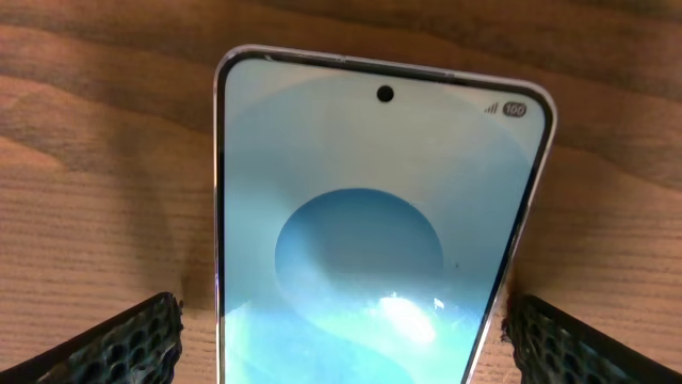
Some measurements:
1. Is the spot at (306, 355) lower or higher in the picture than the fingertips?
Lower.
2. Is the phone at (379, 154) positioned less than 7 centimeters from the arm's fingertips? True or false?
True.
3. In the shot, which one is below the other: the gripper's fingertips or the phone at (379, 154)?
The gripper's fingertips.
